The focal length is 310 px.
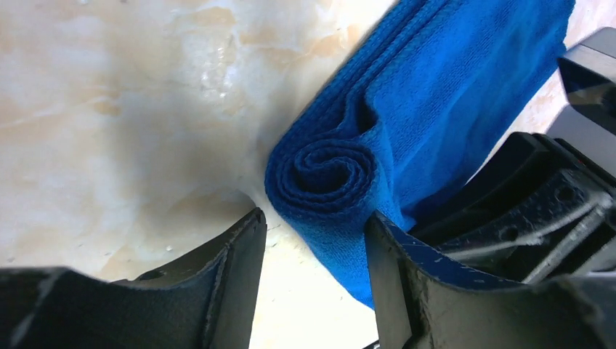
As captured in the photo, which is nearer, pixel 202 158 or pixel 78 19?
pixel 78 19

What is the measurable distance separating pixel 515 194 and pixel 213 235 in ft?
0.568

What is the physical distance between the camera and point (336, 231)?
14.0cm

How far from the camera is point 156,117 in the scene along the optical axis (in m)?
0.106

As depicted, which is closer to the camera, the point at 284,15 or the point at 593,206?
the point at 284,15

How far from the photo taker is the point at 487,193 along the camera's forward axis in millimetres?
189

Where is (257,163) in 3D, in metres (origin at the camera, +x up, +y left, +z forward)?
(0.005, 0.025, 0.140)

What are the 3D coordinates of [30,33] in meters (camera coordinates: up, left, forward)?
(0.036, 0.073, 0.080)

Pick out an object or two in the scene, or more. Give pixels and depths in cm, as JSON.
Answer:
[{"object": "blue towel", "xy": [436, 109], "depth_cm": 18.0}, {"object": "desk", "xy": [110, 109], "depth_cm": 9.7}]

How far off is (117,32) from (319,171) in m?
0.086

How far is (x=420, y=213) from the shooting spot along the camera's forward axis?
215 millimetres

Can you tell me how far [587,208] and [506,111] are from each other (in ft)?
0.354

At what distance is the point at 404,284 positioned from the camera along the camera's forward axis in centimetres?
8.2

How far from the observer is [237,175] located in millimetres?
135

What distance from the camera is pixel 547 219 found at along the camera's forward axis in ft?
0.524

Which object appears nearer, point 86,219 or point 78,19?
point 78,19

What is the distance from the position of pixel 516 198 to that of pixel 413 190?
60mm

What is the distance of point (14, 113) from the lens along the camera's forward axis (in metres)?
0.084
